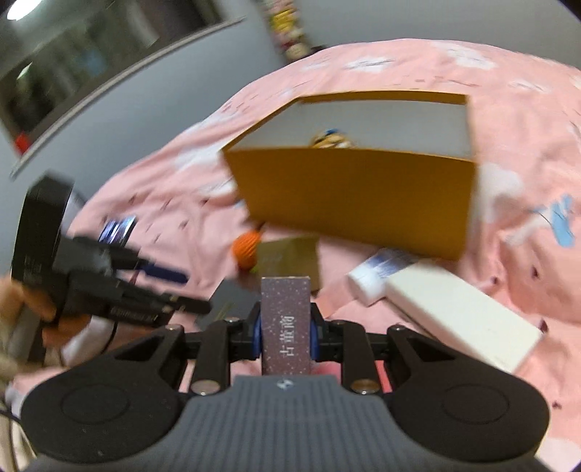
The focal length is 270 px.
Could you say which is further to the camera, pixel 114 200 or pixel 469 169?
pixel 114 200

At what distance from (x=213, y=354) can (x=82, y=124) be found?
155.1cm

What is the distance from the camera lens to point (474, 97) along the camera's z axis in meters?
0.354

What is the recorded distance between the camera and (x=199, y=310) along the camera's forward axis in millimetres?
246

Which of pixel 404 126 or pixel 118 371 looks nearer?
pixel 118 371

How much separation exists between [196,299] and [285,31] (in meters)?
2.366

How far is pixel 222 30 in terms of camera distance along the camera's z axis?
149.6cm

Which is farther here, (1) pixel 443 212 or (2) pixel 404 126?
(2) pixel 404 126

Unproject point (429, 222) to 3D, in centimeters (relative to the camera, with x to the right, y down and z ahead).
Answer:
(14.0, -2.2, 23.9)

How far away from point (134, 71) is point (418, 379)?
5.754 feet

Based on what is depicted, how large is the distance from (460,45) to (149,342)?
1.213m

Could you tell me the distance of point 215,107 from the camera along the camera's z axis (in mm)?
1660

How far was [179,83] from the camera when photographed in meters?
1.399

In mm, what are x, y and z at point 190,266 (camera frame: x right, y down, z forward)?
(-131, 30, 361)

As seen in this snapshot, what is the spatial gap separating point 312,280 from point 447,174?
174mm

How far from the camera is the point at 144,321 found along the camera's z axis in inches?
7.26

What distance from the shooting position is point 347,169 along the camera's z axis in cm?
24.9

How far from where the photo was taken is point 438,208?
0.729 ft

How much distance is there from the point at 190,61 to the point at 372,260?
1.799 metres

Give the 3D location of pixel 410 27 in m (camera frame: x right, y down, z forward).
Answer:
(0.923, -1.601, 1.357)

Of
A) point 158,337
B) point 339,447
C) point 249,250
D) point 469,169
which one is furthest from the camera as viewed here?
point 249,250

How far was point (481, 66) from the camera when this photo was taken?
1.850 ft

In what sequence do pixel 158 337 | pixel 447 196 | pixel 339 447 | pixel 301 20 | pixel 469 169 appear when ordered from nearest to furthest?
pixel 339 447 → pixel 158 337 → pixel 469 169 → pixel 447 196 → pixel 301 20
